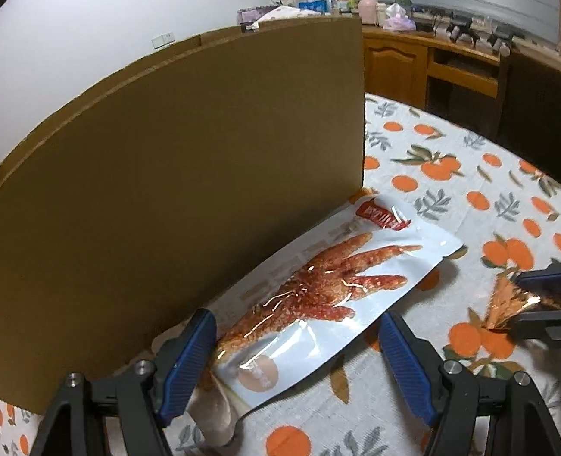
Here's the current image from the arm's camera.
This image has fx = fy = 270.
[request] From the camera's point of view, which is nearer: the long silver snack pouch at x=335, y=293 or the cardboard box at x=163, y=198?
[reply] Should be the cardboard box.
[request] how far apart the cardboard box at x=163, y=198 and the long silver snack pouch at x=335, y=293
Give it in cm.
[reply] ~8.8 cm
[request] What's the camera's distance to point x=399, y=248, in cm?
[reply] 12.9 cm, roughly.
